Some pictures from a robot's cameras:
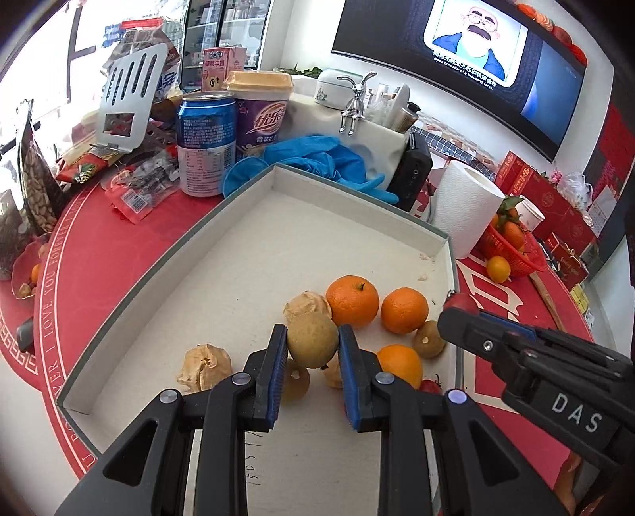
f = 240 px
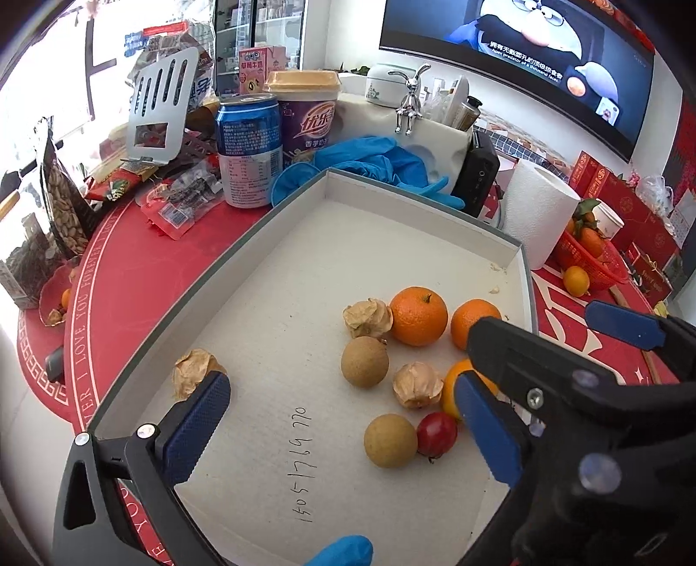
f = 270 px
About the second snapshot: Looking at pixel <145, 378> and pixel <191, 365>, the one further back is pixel <191, 365>.
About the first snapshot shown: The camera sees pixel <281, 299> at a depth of 176 mm.
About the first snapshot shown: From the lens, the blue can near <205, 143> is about 192 mm away.
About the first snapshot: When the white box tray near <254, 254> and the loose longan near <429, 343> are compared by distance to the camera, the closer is the loose longan.
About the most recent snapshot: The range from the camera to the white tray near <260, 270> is 194 mm.
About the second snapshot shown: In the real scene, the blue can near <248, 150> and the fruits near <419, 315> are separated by 194 mm, point to point.
